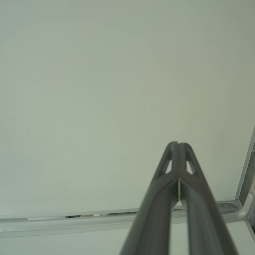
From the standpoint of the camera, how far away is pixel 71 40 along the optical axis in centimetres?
64.6

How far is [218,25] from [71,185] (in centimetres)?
85.4

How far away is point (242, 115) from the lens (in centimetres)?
69.1

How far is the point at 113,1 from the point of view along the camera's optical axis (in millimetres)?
582

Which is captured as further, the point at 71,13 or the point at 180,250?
the point at 180,250

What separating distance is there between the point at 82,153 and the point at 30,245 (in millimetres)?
411

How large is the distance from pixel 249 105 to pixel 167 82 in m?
0.323

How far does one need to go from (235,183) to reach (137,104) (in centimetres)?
60.4

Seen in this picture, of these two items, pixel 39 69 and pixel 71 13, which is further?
pixel 39 69

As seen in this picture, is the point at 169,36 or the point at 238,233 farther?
the point at 238,233

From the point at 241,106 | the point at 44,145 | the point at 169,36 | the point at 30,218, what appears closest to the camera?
the point at 169,36

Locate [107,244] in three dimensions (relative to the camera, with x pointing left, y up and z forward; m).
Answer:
(0.077, -0.462, 0.808)

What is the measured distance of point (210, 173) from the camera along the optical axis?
84.6 cm

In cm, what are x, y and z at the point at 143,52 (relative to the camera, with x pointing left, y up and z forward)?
(-5.2, 23.7, 63.6)

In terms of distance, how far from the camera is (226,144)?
2.506ft

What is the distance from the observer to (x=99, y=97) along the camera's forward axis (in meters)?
0.724

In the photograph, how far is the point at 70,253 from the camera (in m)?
0.801

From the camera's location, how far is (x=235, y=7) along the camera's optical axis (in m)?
0.534

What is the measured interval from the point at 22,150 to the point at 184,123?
63.0cm

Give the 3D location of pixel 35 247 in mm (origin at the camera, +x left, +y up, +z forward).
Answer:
(350, -466, 839)

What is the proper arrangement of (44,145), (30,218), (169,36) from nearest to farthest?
(169,36)
(44,145)
(30,218)

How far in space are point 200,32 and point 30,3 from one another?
1.603 ft

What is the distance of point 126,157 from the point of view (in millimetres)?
836
